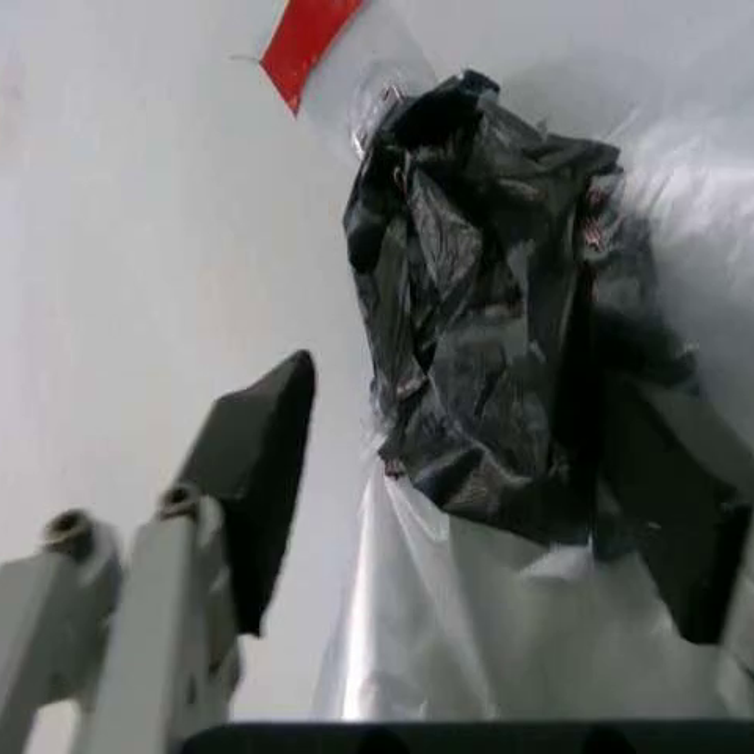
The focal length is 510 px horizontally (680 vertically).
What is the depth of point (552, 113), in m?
0.15
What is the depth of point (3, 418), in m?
0.41
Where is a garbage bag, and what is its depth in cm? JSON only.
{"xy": [503, 274], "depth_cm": 13.2}
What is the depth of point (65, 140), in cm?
30.3
